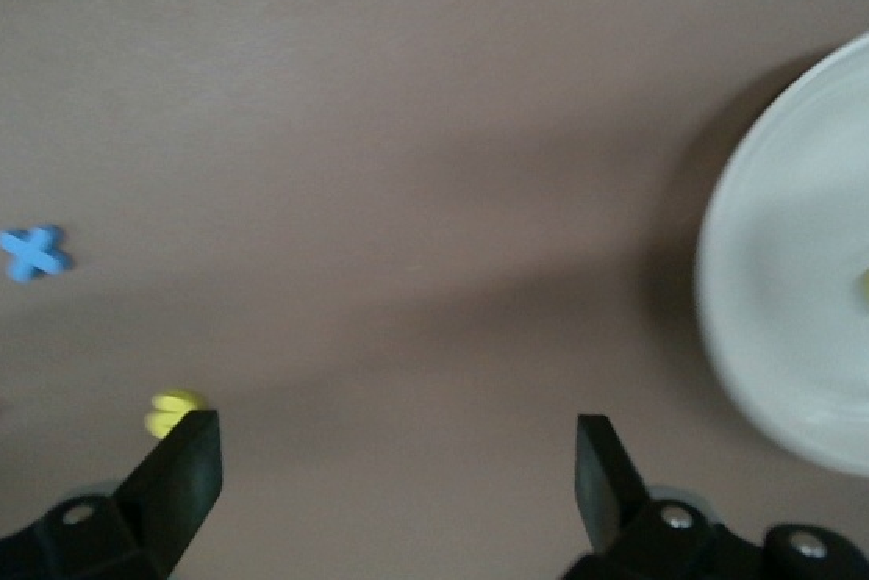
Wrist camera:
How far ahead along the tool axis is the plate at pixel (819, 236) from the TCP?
about 10.3 centimeters
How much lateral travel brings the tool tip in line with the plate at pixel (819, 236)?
right 17.8 centimeters
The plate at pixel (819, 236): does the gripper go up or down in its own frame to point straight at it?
up
